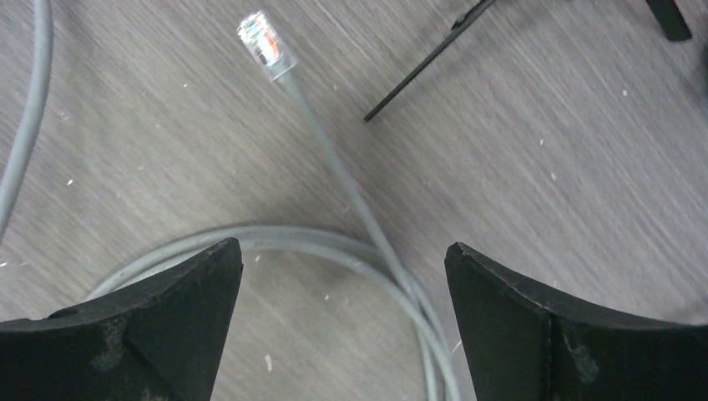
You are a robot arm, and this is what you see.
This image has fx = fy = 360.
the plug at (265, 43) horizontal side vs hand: left
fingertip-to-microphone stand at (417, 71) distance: 9.8cm
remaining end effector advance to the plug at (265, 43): 10.2cm
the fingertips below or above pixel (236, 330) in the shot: above
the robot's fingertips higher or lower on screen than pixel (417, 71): lower
